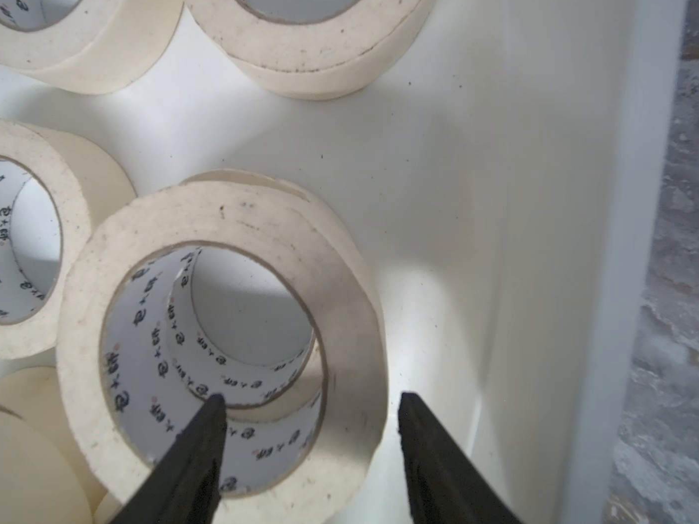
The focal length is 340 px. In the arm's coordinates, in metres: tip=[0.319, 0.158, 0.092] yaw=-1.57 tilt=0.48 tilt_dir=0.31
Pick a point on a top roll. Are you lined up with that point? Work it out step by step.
Top roll: pixel (312, 50)
Where the gripper would land: (321, 399)
Gap right in the image ≈ -0.009 m
Gap up in the image ≈ 0.115 m
Image right, in the arm's axes = (cos(yaw), sin(yaw)) = (cos(-1.57), sin(-1.57)) = (0.001, -1.000)
Image up, in the arm's axes = (-sin(yaw), cos(yaw)) = (1.000, 0.001)
Move = gap right * image right + gap up * image up = -0.009 * (0.001, -1.000) + 0.115 * (1.000, 0.001) = (0.115, 0.009) m
New position = tip + move = (0.319, 0.158) + (0.115, 0.009) = (0.434, 0.167) m
Distance to move = sqrt(0.115^2 + 0.009^2) = 0.115 m
Lined up (within 0.02 m)? 0.115 >= 0.02, so no
